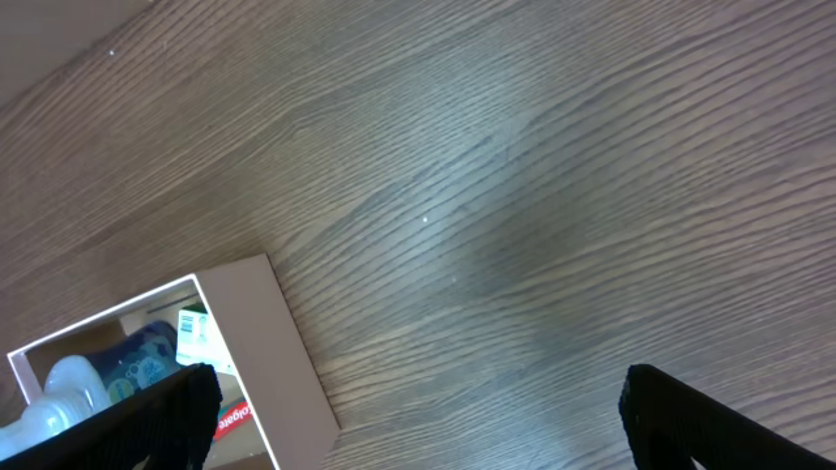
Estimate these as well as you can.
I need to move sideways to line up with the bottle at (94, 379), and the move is 0.253 meters left.
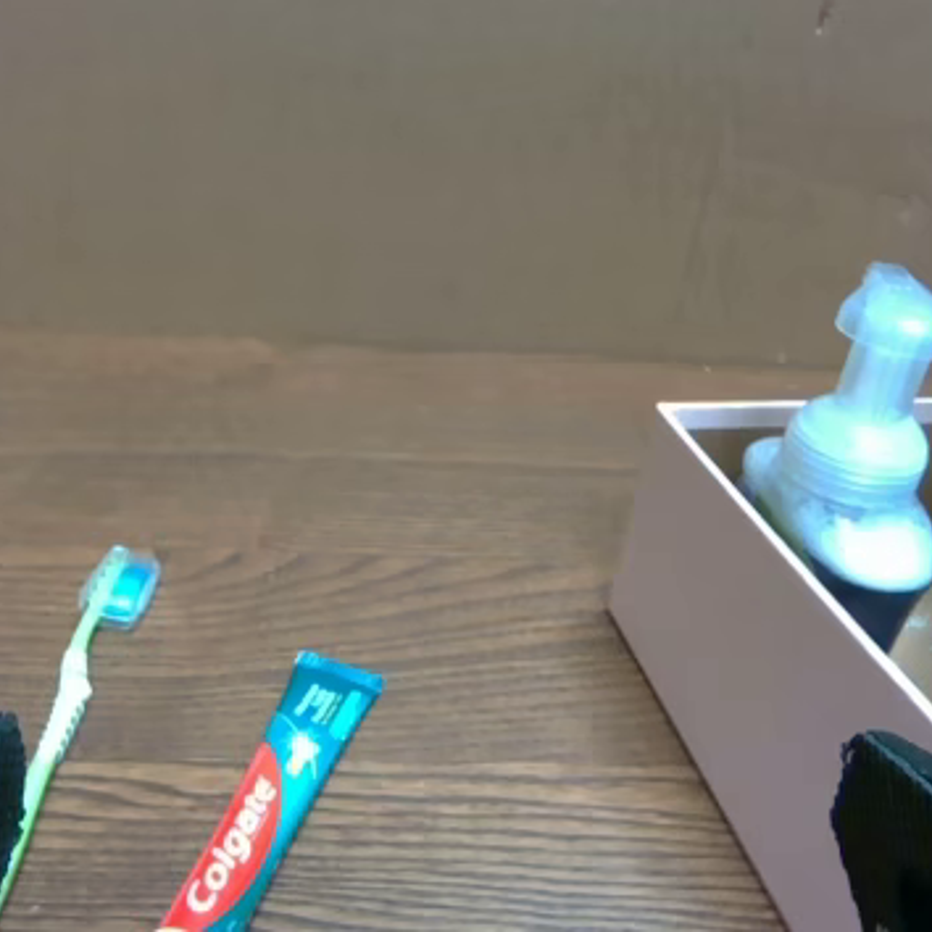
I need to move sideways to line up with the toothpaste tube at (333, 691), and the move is 0.034 meters left.
